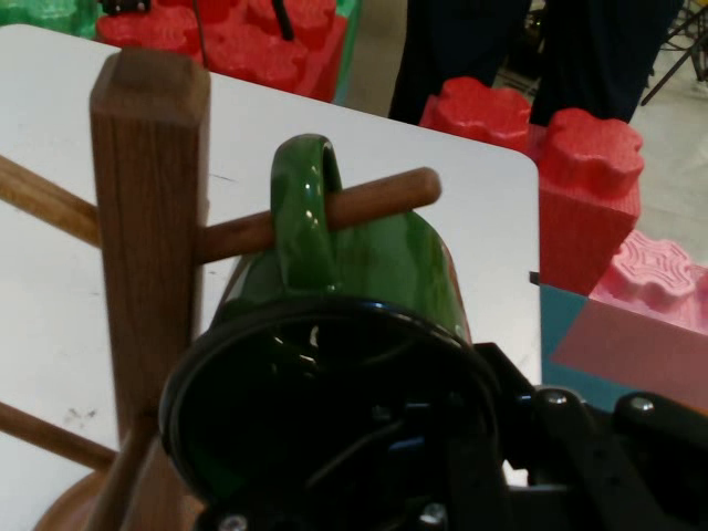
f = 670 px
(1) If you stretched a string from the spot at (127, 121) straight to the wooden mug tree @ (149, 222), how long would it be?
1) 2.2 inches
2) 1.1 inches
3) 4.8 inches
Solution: 2
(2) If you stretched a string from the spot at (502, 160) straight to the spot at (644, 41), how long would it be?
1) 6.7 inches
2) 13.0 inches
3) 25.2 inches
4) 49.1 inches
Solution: 2
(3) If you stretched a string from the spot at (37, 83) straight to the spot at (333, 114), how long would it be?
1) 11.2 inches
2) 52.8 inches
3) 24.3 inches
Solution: 1
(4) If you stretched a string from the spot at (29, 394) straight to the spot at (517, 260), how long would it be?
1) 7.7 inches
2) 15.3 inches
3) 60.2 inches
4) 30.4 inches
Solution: 2
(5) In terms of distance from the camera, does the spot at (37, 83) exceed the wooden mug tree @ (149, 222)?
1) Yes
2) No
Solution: 1
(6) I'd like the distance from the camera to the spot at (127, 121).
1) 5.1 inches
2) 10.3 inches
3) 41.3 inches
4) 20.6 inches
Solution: 1
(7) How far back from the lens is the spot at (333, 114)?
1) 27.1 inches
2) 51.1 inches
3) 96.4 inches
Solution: 1
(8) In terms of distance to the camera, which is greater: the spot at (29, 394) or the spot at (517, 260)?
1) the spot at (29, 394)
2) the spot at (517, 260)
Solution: 2
